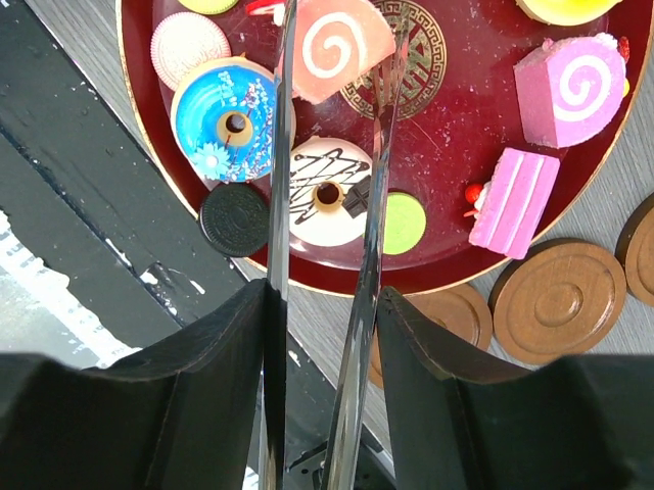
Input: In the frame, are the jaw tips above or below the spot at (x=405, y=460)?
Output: above
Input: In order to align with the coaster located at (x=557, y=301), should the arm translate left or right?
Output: right
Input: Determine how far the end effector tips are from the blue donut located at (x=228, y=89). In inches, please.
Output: 4.9 inches
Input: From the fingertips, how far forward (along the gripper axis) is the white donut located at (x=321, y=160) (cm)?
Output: 10.2 centimeters
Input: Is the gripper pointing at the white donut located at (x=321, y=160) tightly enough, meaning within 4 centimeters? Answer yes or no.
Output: yes
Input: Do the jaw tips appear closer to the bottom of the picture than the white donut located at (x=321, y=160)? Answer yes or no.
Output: yes
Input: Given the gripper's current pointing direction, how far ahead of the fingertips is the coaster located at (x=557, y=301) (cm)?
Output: 8.6 centimeters
